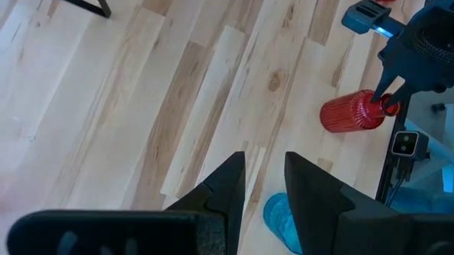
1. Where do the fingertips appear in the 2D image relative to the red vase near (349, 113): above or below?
below
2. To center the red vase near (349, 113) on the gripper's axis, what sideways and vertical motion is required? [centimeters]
right 13.6, then down 5.5
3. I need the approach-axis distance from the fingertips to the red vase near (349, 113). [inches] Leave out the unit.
9.2
